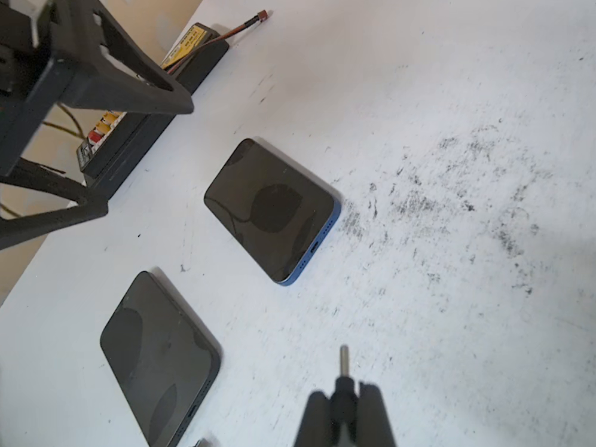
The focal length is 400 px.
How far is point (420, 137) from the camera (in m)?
0.284
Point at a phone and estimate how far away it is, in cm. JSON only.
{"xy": [274, 209], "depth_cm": 32.2}
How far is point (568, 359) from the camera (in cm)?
17.7
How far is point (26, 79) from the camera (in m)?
0.185
